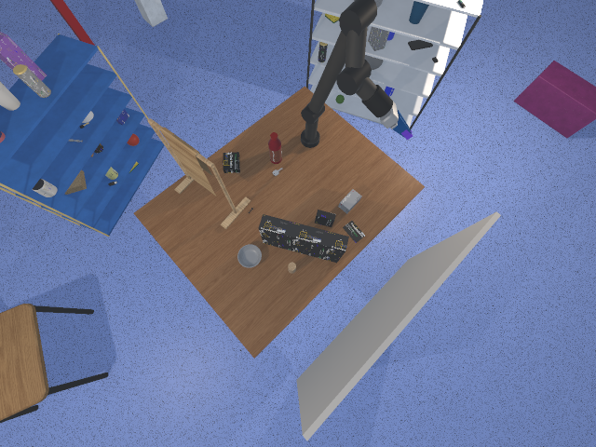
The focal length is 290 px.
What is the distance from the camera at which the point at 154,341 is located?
1706 mm

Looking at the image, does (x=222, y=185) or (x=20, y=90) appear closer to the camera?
(x=222, y=185)

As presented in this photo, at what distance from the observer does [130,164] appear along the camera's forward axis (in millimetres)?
1895

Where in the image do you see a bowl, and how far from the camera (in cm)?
[250,256], 115.5 cm

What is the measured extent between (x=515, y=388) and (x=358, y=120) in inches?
79.76

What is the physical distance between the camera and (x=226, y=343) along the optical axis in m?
1.713

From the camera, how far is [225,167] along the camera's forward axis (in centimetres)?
125.7

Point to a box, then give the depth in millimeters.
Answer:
(231, 162), 1265 millimeters

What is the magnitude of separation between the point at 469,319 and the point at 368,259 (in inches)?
28.12

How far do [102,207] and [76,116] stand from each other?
0.566 m

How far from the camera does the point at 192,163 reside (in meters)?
0.944

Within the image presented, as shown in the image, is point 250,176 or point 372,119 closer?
point 250,176

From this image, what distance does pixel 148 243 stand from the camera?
1898 millimetres

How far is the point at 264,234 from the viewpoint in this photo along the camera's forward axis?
3.409 ft

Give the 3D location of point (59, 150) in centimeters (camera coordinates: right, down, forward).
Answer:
(-114.9, -35.2, 138.4)

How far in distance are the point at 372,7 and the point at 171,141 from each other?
0.664 meters

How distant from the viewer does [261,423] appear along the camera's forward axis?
1.585 metres

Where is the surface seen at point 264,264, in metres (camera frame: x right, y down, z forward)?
(-0.136, 0.166, 1.150)
